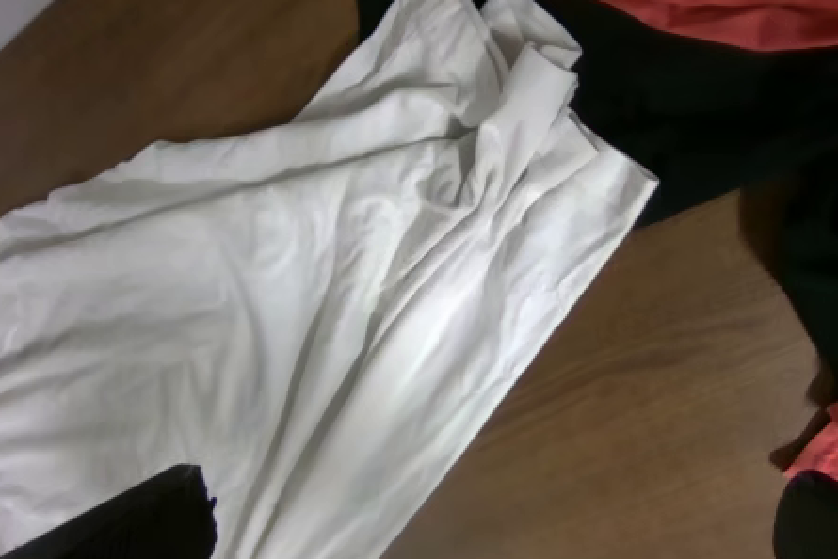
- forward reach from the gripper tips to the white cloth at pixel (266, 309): 30 cm.
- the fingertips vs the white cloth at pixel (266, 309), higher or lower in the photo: Lower.
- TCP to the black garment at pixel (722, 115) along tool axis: 26 cm.
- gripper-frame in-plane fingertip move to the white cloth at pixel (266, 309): Left by 16 cm; down by 12 cm.
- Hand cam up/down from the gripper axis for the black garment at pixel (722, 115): Up.
